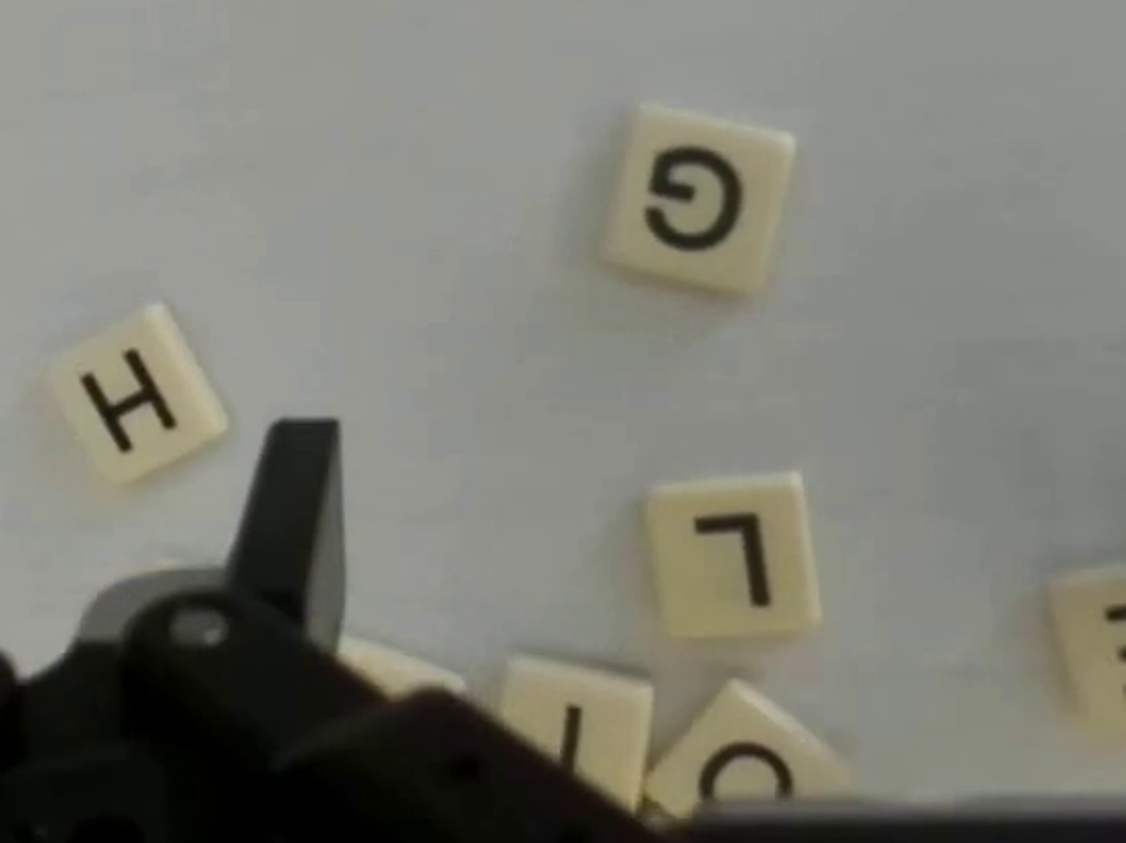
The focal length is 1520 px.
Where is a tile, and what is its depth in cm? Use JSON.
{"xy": [703, 176], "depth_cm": 17.3}
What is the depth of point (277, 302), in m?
0.19
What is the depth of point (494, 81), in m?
0.18
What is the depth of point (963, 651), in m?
0.18
